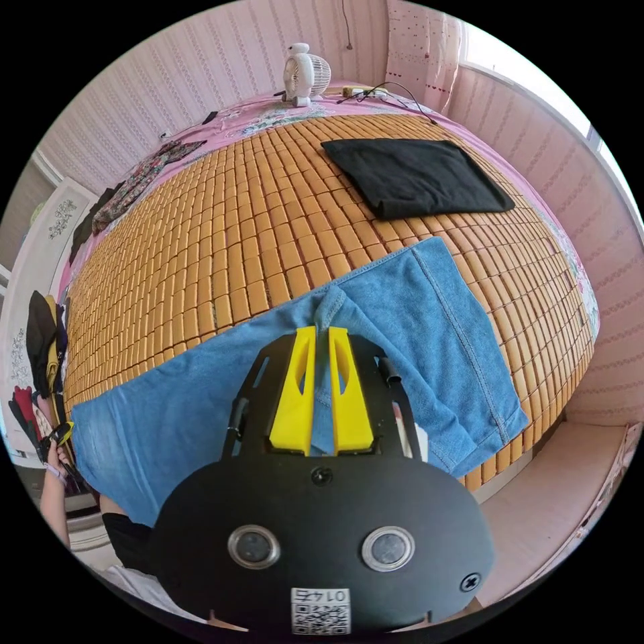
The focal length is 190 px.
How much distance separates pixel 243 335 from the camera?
174 millimetres

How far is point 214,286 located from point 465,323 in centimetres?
29.1

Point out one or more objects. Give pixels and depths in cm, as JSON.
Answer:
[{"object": "blue jeans", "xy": [409, 315], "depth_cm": 16.9}, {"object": "flat black cloth", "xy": [412, 174], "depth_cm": 21.4}]

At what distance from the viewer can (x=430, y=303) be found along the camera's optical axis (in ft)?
0.553

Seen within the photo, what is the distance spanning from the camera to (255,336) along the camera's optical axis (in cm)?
17.2

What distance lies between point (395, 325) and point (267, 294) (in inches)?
5.34

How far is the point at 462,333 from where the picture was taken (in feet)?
0.516

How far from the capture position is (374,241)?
0.199m

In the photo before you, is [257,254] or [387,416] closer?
[387,416]

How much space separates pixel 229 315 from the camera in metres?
0.197

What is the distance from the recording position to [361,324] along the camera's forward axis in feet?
0.535

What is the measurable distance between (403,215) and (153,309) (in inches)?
14.95

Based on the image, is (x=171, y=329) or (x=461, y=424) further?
(x=171, y=329)

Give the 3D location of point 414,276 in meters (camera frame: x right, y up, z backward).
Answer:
(0.095, 0.054, -0.177)

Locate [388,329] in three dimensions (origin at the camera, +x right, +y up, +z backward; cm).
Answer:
(6.0, -0.1, -16.7)

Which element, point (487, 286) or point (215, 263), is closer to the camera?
point (487, 286)

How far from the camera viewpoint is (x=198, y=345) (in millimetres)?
183

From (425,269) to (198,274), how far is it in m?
0.286
